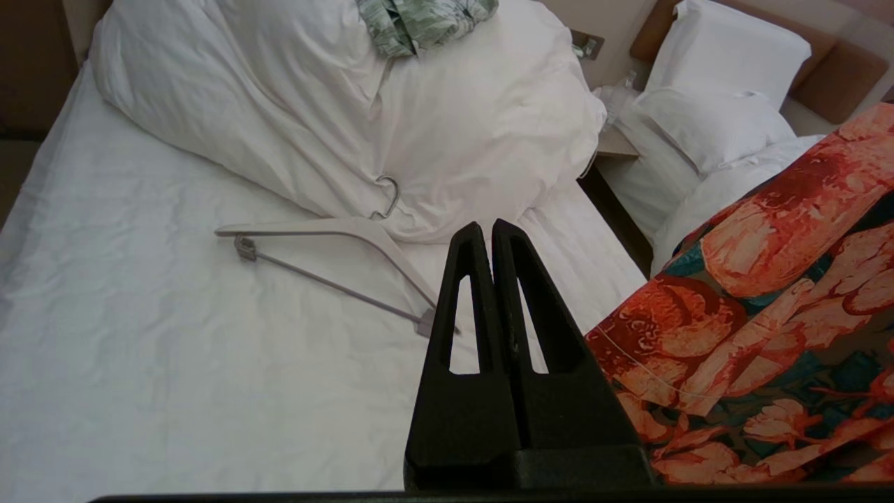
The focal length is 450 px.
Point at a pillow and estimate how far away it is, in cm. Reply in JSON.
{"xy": [315, 112], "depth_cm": 78.5}
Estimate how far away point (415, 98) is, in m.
0.80
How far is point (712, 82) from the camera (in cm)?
181.2
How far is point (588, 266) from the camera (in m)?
1.01
